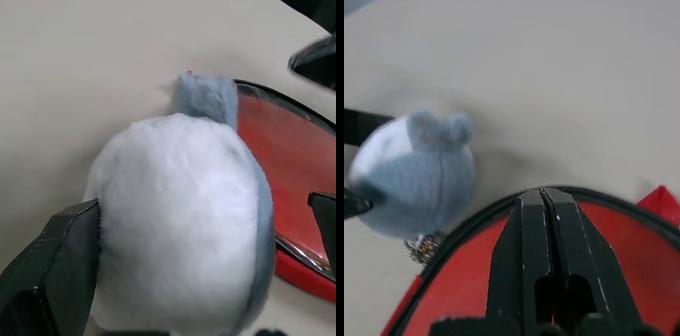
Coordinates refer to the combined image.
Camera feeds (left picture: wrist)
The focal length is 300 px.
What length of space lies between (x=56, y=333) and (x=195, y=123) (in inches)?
2.59

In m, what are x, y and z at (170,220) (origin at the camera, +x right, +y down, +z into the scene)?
(0.001, 0.014, 0.079)

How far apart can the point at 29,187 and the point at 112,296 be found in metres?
0.075

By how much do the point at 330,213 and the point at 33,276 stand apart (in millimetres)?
83

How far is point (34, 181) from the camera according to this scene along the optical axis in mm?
138

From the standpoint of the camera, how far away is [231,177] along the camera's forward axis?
87mm

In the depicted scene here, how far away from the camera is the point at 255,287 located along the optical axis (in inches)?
3.16

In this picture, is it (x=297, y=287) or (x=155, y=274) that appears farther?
(x=297, y=287)

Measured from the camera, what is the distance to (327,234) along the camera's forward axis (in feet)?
0.303

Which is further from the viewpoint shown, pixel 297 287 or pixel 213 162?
pixel 297 287

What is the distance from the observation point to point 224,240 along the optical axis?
0.077 m

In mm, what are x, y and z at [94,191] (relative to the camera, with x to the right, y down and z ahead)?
(-23, 7, 96)

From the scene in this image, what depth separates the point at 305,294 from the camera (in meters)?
0.150

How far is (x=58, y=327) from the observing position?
0.211ft

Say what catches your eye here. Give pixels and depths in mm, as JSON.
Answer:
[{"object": "white-and-grey plush toy", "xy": [185, 230], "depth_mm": 78}]

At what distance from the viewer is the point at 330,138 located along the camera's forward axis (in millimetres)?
240

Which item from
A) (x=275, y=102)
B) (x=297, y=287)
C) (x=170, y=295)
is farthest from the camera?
(x=275, y=102)

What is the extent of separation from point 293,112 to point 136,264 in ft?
0.703
